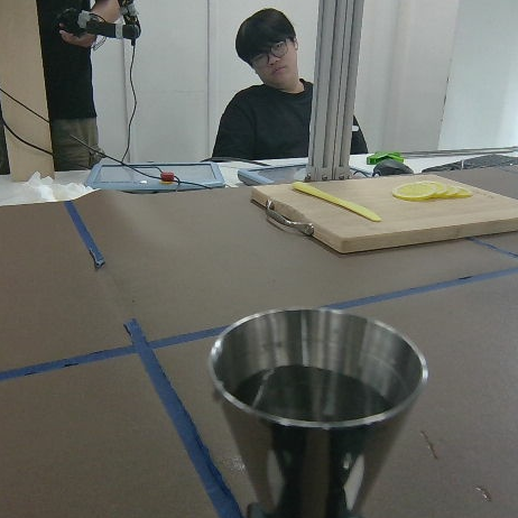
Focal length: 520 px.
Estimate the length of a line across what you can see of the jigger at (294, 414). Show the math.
Physical size ≈ 5.7 cm
Opposite edges: (224, 414), (406, 414)
Apparent size = 406 − 224 = 182 px
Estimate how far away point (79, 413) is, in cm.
29.0
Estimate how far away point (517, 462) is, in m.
0.266
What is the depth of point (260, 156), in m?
1.777
